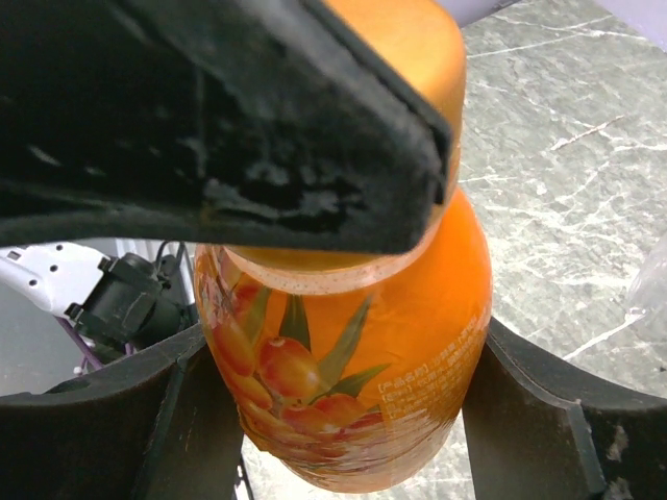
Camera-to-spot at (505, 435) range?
0.084 m.
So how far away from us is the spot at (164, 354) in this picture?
0.096 m.
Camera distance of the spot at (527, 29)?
0.660 m.
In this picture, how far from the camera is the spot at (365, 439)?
0.091 m.
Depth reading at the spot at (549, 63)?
0.617 m.
